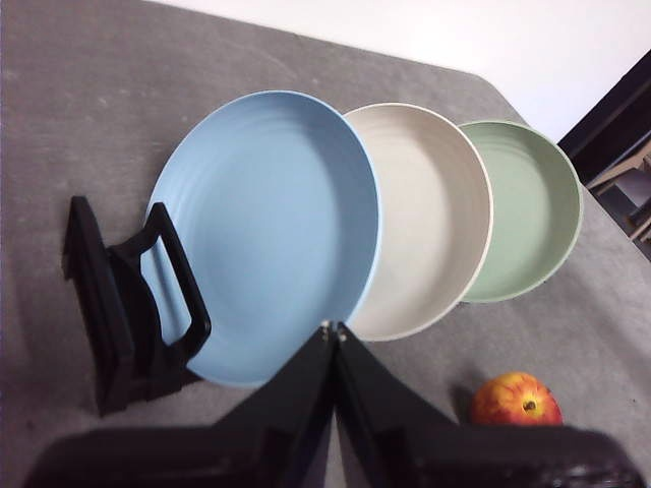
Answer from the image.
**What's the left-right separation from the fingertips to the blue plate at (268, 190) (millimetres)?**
Probably 49 millimetres to the left.

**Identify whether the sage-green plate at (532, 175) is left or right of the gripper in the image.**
It's right for the sage-green plate at (532, 175).

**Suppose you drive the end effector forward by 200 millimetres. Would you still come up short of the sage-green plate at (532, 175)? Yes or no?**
Yes

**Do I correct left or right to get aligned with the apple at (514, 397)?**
Right, that's it.

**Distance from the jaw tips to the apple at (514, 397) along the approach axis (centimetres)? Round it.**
I'd say 21 centimetres.

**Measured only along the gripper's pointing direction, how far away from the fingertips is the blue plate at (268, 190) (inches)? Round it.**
9 inches ahead.

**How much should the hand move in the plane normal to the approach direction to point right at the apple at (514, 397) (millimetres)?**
Move 155 millimetres to the right and 191 millimetres down.

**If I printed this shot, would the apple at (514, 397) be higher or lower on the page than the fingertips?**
In the shot, the apple at (514, 397) appears lower than the fingertips.

